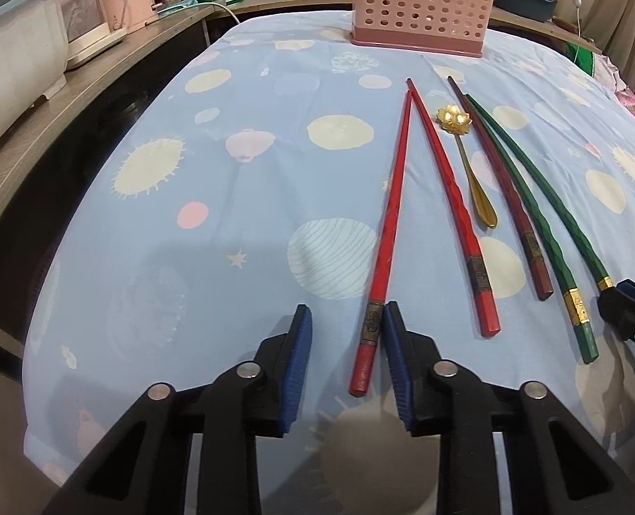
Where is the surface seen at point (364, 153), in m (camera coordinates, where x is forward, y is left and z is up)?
(0.183, -0.029, 0.066)

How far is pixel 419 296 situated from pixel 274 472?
0.096 m

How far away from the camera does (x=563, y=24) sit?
50.3 centimetres

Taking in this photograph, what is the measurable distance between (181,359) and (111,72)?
0.365 metres

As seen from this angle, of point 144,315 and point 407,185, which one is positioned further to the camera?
point 407,185

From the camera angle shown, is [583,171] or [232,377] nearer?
[232,377]

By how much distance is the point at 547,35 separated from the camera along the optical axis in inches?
19.57

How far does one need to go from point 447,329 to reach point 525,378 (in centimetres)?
4.4

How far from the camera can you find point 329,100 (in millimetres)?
223

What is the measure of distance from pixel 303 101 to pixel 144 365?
0.218 m

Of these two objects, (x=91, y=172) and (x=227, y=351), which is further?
(x=91, y=172)

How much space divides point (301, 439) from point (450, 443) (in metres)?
0.065

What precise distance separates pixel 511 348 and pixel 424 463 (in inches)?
2.45

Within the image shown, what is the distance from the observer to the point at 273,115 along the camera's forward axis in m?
0.215

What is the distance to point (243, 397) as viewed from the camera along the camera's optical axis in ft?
0.236

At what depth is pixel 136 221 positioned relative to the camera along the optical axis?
0.167 metres

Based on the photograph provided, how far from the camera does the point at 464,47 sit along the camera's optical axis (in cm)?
29.6

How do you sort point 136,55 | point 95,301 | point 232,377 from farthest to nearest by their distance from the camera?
1. point 136,55
2. point 95,301
3. point 232,377

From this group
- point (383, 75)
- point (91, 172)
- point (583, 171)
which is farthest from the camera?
point (91, 172)

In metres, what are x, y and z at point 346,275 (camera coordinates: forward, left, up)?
(0.138, -0.013, -0.008)

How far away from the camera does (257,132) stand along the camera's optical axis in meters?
0.204

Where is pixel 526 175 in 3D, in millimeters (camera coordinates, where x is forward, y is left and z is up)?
(167, -142, 54)

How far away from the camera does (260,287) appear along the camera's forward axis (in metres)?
0.137
